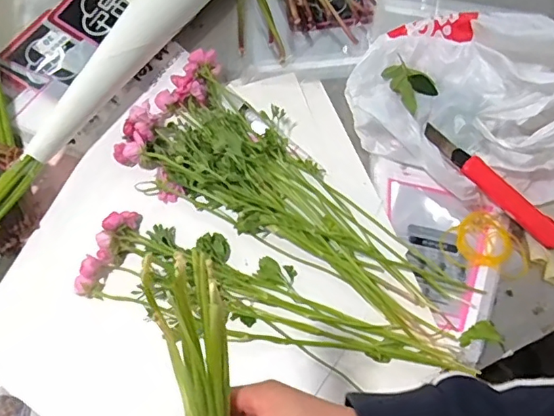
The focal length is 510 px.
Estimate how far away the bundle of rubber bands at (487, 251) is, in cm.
61.9
